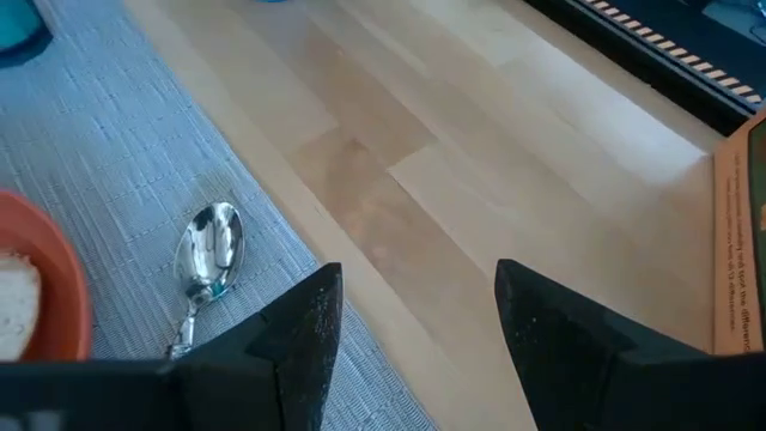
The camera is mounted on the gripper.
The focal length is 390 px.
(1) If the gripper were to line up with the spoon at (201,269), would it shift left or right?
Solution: Left
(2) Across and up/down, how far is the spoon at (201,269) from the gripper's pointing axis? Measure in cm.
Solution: Left by 10.7 centimetres / down by 4.4 centimetres
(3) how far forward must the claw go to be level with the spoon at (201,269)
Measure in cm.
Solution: Roughly 8.6 centimetres
